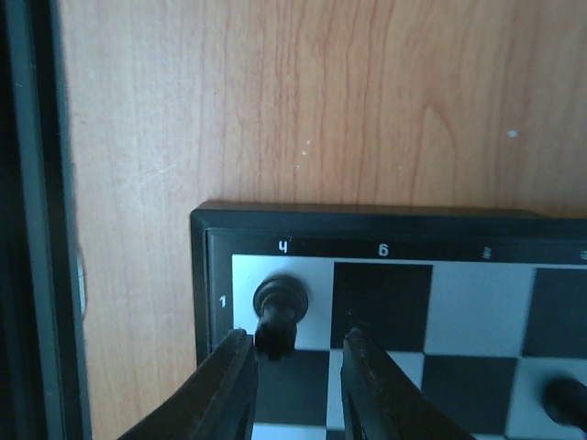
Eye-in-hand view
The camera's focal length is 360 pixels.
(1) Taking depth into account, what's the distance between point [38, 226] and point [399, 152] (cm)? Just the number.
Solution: 14.5
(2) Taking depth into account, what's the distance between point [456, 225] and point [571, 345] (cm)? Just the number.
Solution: 5.7
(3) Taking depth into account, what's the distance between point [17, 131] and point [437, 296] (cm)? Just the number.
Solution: 16.2
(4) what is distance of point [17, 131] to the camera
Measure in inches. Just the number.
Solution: 5.2
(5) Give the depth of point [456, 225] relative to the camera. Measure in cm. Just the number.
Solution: 11.1
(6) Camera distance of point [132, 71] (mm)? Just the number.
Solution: 121
